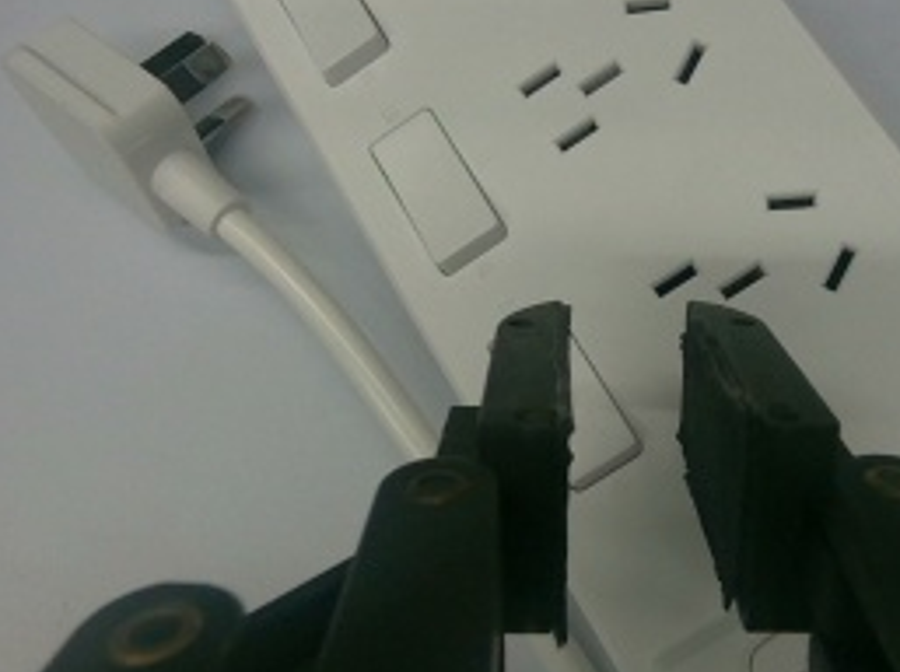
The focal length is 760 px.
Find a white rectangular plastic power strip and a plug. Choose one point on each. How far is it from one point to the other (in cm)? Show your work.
White rectangular plastic power strip: pixel (604, 145), depth: about 13.3 cm
Plug: pixel (103, 99), depth: about 14.0 cm
Gap across the image: about 9.3 cm
Depth gap = 14.0 - 13.3 = 0.7 cm
Distance = sqrt(gap across the image^2 + depth gap^2) = sqrt(9.3^2 + 0.7^2) = 9.3 cm
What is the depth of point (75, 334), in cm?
17.5
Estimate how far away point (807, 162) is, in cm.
12.7
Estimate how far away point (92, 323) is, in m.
0.174
